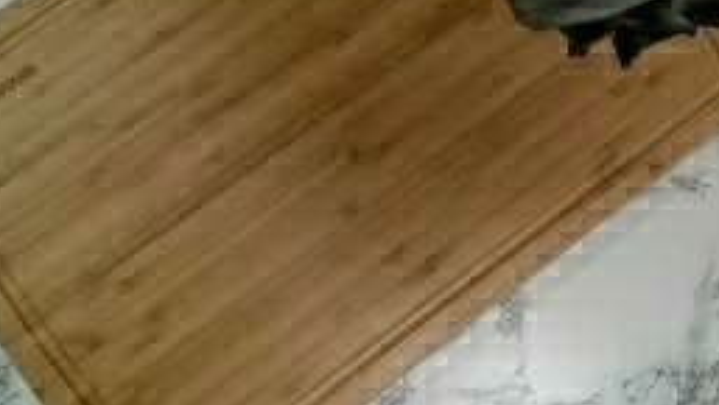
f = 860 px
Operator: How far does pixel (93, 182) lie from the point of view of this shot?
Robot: approximately 47.7 centimetres
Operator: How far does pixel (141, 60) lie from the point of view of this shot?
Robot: approximately 48.8 centimetres
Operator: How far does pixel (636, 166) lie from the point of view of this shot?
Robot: approximately 45.0 centimetres
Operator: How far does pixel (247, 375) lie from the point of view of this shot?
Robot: approximately 45.2 centimetres
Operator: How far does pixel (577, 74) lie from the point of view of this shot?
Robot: approximately 46.1 centimetres
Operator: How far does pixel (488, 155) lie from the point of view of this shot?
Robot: approximately 45.8 centimetres
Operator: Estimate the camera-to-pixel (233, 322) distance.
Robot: approximately 45.7 centimetres
